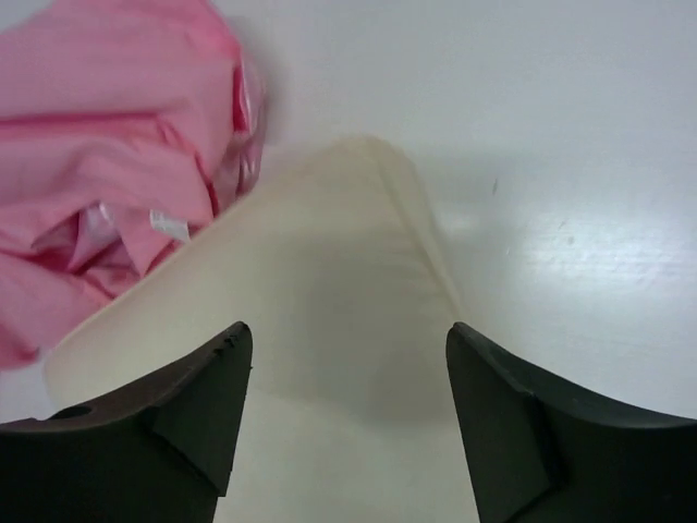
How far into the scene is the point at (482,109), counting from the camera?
0.263 meters
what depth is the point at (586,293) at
0.254 meters
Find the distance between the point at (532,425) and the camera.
0.079 meters
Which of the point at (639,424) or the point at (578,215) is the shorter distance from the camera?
the point at (639,424)
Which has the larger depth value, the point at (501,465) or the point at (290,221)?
the point at (290,221)
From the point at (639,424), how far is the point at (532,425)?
0.025 meters
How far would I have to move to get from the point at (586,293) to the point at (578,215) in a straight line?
0.047 meters
